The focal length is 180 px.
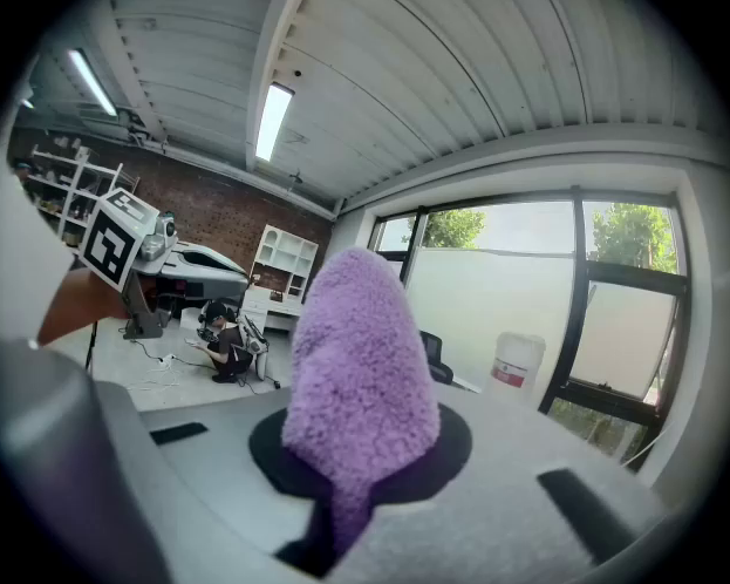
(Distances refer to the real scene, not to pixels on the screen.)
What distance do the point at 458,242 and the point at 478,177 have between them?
2.239 feet

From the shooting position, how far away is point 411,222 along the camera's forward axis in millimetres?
2404

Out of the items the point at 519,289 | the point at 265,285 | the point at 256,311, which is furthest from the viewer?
the point at 265,285

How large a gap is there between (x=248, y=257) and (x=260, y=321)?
1265mm

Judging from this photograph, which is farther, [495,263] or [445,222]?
[445,222]

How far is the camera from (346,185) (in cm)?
271.7

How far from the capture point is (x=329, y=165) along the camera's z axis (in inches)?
87.66

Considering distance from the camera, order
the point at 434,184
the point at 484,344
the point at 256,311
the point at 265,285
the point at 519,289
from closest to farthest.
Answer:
the point at 519,289
the point at 484,344
the point at 434,184
the point at 256,311
the point at 265,285

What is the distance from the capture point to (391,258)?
241.5 centimetres

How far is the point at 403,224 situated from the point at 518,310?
194.1 cm

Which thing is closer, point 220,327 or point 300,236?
point 220,327

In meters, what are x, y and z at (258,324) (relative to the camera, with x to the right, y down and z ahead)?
(-1.692, 0.527, 2.542)

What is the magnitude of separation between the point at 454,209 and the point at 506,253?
84.3 cm

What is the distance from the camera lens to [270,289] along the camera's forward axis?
10.329 ft

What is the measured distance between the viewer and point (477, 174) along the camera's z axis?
1254 millimetres

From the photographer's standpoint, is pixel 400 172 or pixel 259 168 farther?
pixel 259 168

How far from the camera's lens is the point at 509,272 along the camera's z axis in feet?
4.089

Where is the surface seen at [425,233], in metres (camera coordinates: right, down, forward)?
(0.786, -0.742, 2.127)

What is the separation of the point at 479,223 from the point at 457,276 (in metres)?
0.603

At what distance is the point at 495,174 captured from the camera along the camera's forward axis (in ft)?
3.669

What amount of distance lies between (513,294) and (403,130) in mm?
1812

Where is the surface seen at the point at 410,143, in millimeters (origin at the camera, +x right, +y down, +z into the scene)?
(482, -1542, 1464)

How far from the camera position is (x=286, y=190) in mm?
2625
